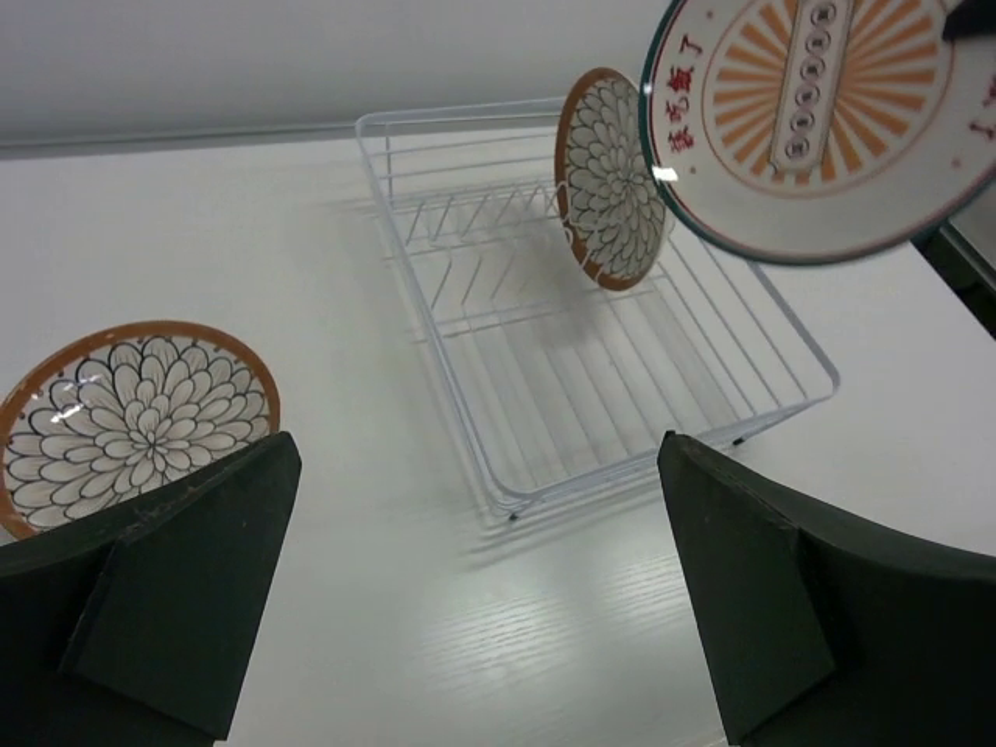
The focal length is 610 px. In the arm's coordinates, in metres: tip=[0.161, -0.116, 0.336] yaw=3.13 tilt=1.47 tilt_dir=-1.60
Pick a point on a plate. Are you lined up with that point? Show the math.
Plate: at (817, 131)
Going straight down, the gripper lands at: (409, 669)
Offset right in the image ≈ 0.188 m
Offset up in the image ≈ 0.226 m
Image right, in the arm's axes = (cos(yaw), sin(yaw)) = (cos(3.13), sin(3.13)) = (-1.000, 0.012)
Image up, in the arm's axes = (-sin(yaw), cos(yaw)) = (-0.012, -1.000)
Move = offset right × image right + offset up × image up = 0.188 × (-1.000, 0.012) + 0.226 × (-0.012, -1.000) = (-0.191, -0.224) m
Goal = tip + move = (0.161, -0.116) + (-0.191, -0.224) = (-0.030, -0.340) m
Distance to move = √((-0.191)² + (-0.224)²) = 0.294 m
Lined up (within 0.02 m)? 0.294 ≥ 0.02, so no
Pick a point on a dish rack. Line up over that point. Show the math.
Dish rack: at (568, 374)
Going straight down, the gripper lands at: (409, 669)
Offset right in the image ≈ 0.132 m
Offset up in the image ≈ 0.264 m
Image right, in the arm's axes = (cos(yaw), sin(yaw)) = (cos(3.13), sin(3.13)) = (-1.000, 0.012)
Image up, in the arm's axes = (-sin(yaw), cos(yaw)) = (-0.012, -1.000)
Move = offset right × image right + offset up × image up = 0.132 × (-1.000, 0.012) + 0.264 × (-0.012, -1.000) = (-0.135, -0.262) m
Goal = tip + move = (0.161, -0.116) + (-0.135, -0.262) = (0.026, -0.378) m
Distance to move = √((-0.135)² + (-0.262)²) = 0.295 m
Lined up before the move (within 0.02 m)? 0.295 ≥ 0.02, so no
